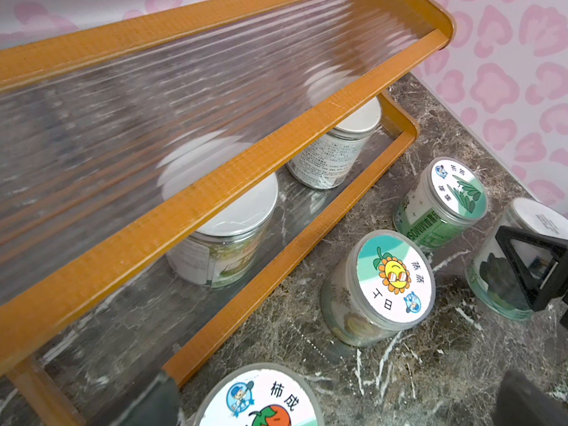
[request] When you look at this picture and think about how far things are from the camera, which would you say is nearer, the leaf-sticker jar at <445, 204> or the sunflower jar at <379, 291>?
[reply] Should be the sunflower jar.
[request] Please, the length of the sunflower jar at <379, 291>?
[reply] I'd guess 113 millimeters.
